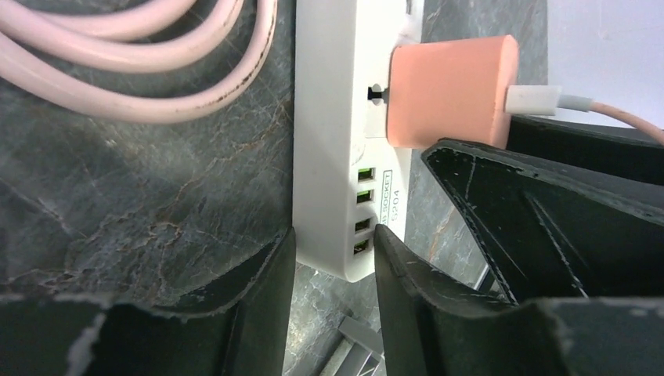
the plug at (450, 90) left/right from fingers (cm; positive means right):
+4
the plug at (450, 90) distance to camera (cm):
12
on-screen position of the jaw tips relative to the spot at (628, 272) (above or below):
above
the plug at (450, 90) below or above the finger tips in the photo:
above
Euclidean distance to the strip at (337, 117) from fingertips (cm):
5
